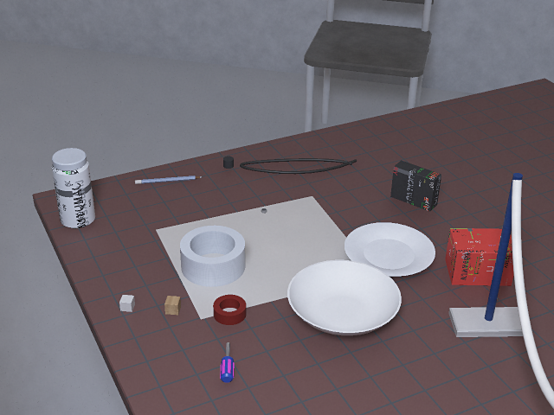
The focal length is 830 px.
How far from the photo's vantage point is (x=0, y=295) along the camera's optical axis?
102.68 inches

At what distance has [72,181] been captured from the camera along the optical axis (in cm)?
145.2

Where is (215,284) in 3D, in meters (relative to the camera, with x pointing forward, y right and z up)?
(1.377, -0.101, -0.127)

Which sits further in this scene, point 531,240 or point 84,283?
point 531,240

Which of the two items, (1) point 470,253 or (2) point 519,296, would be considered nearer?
(2) point 519,296

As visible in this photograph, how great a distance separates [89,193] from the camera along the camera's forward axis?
58.67 inches

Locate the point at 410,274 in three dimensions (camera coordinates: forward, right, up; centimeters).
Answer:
(139.0, 22.3, -11.2)

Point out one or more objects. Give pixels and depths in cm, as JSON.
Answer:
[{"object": "bowl", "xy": [344, 297], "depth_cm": 135.5}, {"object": "screwdriver", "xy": [227, 367], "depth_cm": 119.9}]

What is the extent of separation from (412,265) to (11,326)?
1.50m

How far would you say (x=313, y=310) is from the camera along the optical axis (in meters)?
1.33

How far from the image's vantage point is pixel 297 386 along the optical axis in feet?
3.92

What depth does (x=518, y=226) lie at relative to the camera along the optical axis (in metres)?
1.16

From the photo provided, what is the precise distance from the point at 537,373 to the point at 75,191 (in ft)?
2.72

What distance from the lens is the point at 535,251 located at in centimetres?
147.7

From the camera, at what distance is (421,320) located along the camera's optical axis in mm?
1318

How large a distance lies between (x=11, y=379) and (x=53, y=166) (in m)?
1.06

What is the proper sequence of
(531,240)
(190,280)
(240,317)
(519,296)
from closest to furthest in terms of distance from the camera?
(519,296) → (240,317) → (190,280) → (531,240)

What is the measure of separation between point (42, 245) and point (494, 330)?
1916 millimetres
